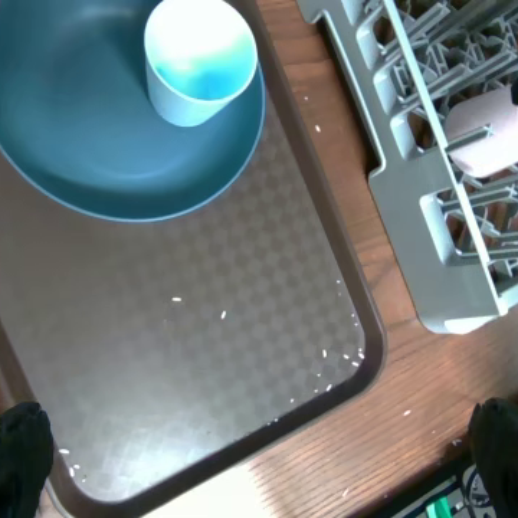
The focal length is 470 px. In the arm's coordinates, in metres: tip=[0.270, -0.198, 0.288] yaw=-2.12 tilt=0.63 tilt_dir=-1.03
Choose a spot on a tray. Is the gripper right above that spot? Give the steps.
Tray: pixel (183, 330)
Going straight down, the gripper lands at: (137, 333)
Gap right in the picture ≈ 0.036 m
Gap up in the picture ≈ 0.002 m
Picture right, in the arm's axes = (cos(yaw), sin(yaw)) = (cos(-2.12), sin(-2.12)) = (-0.522, -0.853)
Picture up, in the arm's axes = (-sin(yaw), cos(yaw)) = (0.853, -0.522)
Move = gap right × picture right + gap up × picture up = 0.036 × (-0.522, -0.853) + 0.002 × (0.853, -0.522) = (-0.017, -0.032) m
Target = tip + move = (0.270, -0.198) + (-0.017, -0.032) = (0.253, -0.230) m
Length of the move = √((-0.017)² + (-0.032)²) = 0.036 m
Lined up (within 0.02 m)? 0.036 ≥ 0.02, so no
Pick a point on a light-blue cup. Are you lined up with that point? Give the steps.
Light-blue cup: pixel (199, 38)
Going straight down, the gripper lands at: (137, 333)
Gap right in the picture ≈ 0.030 m
Gap up in the picture ≈ 0.217 m
Picture right, in the arm's axes = (cos(yaw), sin(yaw)) = (cos(-2.12), sin(-2.12)) = (-0.522, -0.853)
Picture up, in the arm's axes = (-sin(yaw), cos(yaw)) = (0.853, -0.522)
Move = gap right × picture right + gap up × picture up = 0.030 × (-0.522, -0.853) + 0.217 × (0.853, -0.522) = (0.169, -0.139) m
Target = tip + move = (0.270, -0.198) + (0.169, -0.139) = (0.439, -0.337) m
Length of the move = √(0.169² + (-0.139)²) = 0.219 m
Lined up (within 0.02 m)? 0.219 ≥ 0.02, so no
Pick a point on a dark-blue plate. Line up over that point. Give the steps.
Dark-blue plate: pixel (128, 167)
Going straight down, the gripper lands at: (137, 333)
Gap right in the picture ≈ -0.012 m
Gap up in the picture ≈ 0.132 m
Picture right, in the arm's axes = (cos(yaw), sin(yaw)) = (cos(-2.12), sin(-2.12)) = (-0.522, -0.853)
Picture up, in the arm's axes = (-sin(yaw), cos(yaw)) = (0.853, -0.522)
Move = gap right × picture right + gap up × picture up = -0.012 × (-0.522, -0.853) + 0.132 × (0.853, -0.522) = (0.119, -0.059) m
Target = tip + move = (0.270, -0.198) + (0.119, -0.059) = (0.389, -0.257) m
Length of the move = √(0.119² + (-0.059)²) = 0.133 m
Already lined up (within 0.02 m)? 0.133 ≥ 0.02, so no
